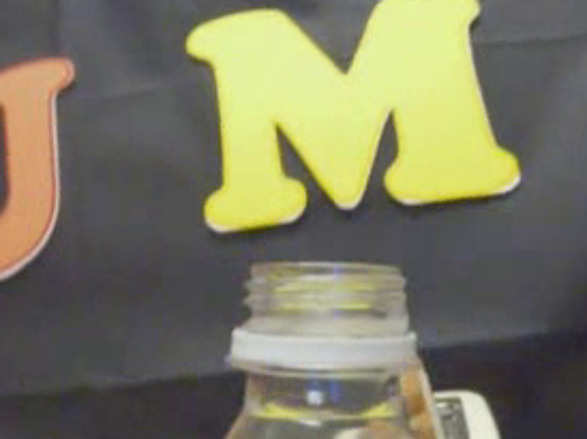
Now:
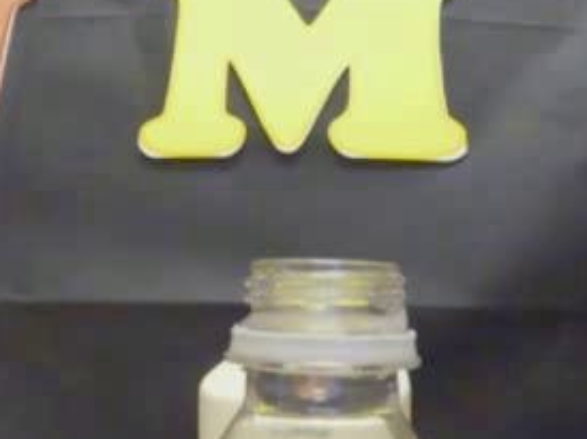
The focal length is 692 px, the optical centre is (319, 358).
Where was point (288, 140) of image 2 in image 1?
[347, 195]
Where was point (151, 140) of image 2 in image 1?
[217, 213]
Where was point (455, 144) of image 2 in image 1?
[508, 174]
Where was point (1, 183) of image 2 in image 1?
[80, 273]
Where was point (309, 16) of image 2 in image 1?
[343, 62]
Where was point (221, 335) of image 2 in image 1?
hidden
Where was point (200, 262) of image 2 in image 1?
hidden
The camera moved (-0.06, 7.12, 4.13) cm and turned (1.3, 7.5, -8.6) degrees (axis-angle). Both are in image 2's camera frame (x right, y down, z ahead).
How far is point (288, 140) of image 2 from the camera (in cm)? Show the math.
In image 1: (347, 195)
Lens distortion: too large to triangulate
Depth ≈ 65.8 cm
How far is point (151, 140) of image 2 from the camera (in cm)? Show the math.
In image 1: (217, 213)
Lens distortion: too large to triangulate
Depth ≈ 65.7 cm
